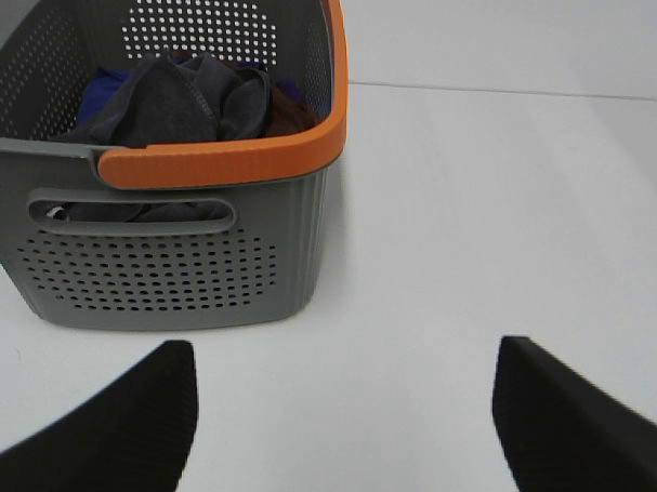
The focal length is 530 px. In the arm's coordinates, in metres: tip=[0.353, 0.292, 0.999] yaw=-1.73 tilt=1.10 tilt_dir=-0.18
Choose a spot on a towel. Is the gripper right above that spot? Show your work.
Towel: pixel (178, 97)
Spot straight below the gripper: below the image
Gap right in the image ≈ -0.126 m
Gap up in the image ≈ 0.324 m
Image right, in the arm's axes = (cos(yaw), sin(yaw)) = (cos(-1.73), sin(-1.73)) = (-0.159, -0.987)
Image up, in the arm's axes = (-sin(yaw), cos(yaw)) = (0.987, -0.159)
Move = gap right · image right + gap up · image up = -0.126 · (-0.159, -0.987) + 0.324 · (0.987, -0.159) = (0.340, 0.073) m
New position = tip + move = (0.353, 0.292) + (0.340, 0.073) = (0.693, 0.365) m
Distance to move = √(0.340² + 0.073²) = 0.348 m
Lined up (within 0.02 m)? 0.348 ≥ 0.02, so no
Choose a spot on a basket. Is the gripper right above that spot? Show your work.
Basket: pixel (163, 277)
Spot straight below the gripper: below the image
Gap right in the image ≈ -0.113 m
Gap up in the image ≈ 0.174 m
Image right, in the arm's axes = (cos(yaw), sin(yaw)) = (cos(-1.73), sin(-1.73)) = (-0.159, -0.987)
Image up, in the arm's axes = (-sin(yaw), cos(yaw)) = (0.987, -0.159)
Move = gap right · image right + gap up · image up = -0.113 · (-0.159, -0.987) + 0.174 · (0.987, -0.159) = (0.190, 0.084) m
New position = tip + move = (0.353, 0.292) + (0.190, 0.084) = (0.543, 0.376) m
Distance to move = √(0.190² + 0.084²) = 0.208 m
Lined up (within 0.02 m)? 0.208 ≥ 0.02, so no
